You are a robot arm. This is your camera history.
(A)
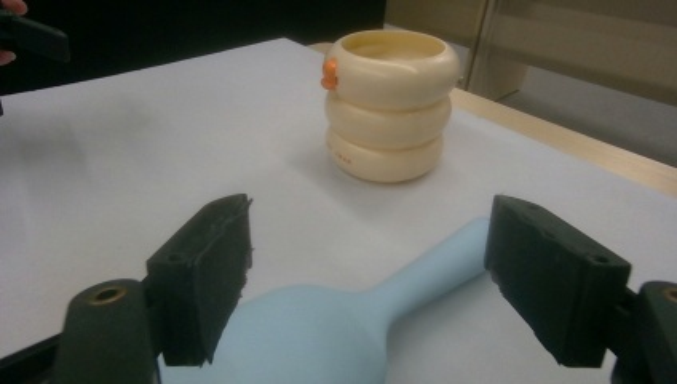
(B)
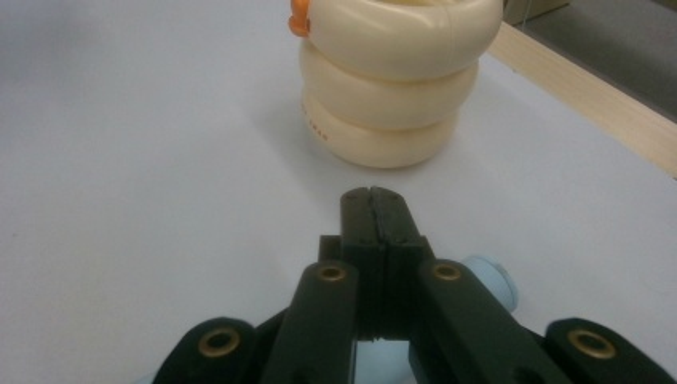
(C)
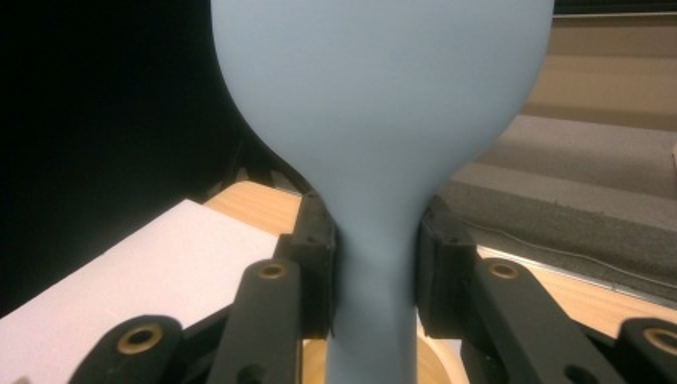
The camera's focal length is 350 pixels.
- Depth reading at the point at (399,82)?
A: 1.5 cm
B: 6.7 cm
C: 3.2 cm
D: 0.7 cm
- B
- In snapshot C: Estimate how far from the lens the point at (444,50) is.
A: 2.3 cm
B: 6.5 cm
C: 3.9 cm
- B
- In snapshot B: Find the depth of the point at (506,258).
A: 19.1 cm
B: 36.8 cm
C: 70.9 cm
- A
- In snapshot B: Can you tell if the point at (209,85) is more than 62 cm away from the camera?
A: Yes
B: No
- B
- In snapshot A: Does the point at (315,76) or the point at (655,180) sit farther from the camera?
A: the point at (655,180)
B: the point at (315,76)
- B
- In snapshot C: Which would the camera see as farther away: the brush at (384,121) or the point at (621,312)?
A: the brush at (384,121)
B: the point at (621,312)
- B
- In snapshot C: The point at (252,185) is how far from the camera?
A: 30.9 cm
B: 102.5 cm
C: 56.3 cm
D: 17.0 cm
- C
